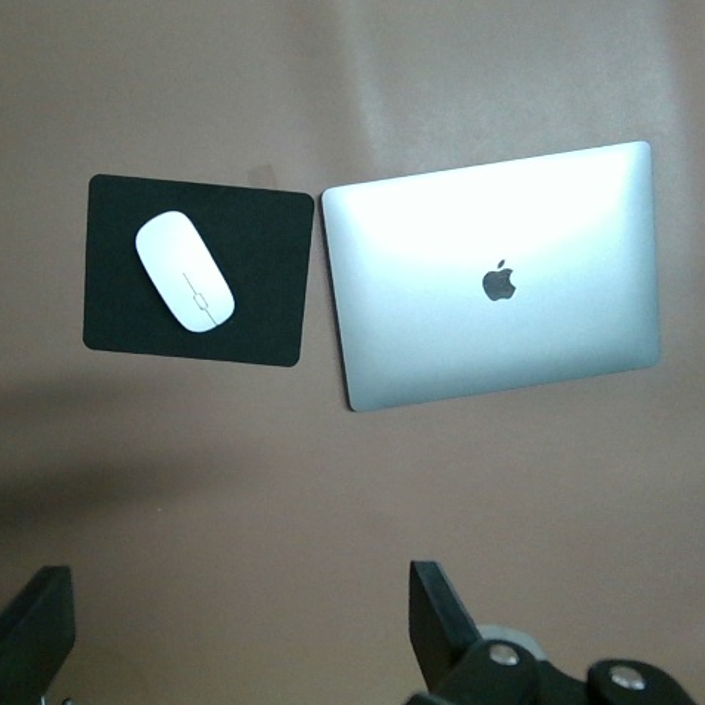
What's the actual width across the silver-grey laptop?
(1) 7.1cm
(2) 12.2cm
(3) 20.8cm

(3) 20.8cm

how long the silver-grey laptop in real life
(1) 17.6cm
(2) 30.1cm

(2) 30.1cm

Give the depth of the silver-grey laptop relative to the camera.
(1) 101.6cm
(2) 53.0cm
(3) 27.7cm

(2) 53.0cm

